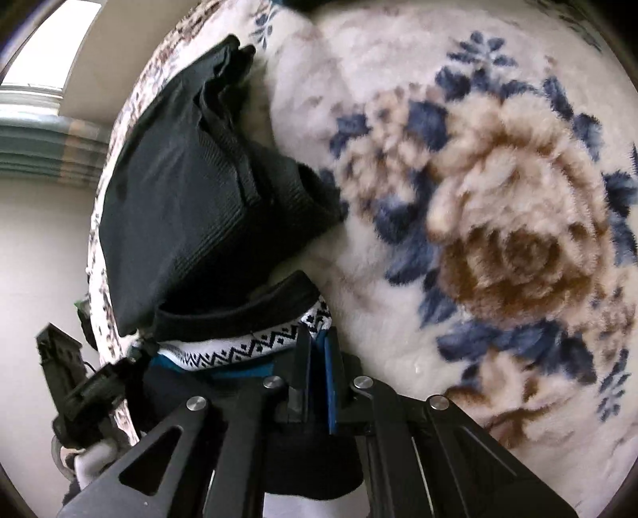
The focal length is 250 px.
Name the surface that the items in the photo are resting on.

They are resting on a soft, cream-coloured blanket with a floral pattern.

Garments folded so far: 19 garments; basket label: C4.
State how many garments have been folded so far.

19 garments have been folded so far.

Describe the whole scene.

A black gripper reaches over a plush cream blanket printed with brown flowers and navy leaves. Dark folded fabric lies by the gripper, along with a piece that has a black-and-white zigzag band. Another dark mechanical device is at the left, with a pale wall and a bright window behind it.

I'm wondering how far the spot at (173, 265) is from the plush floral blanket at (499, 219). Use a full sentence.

The segment joining the plush floral blanket at (499, 219) and the spot at (173, 265) has a length of 195 mm.

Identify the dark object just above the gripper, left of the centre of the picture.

It is a folded piece of black or very dark grey fabric, which looks like clothing.

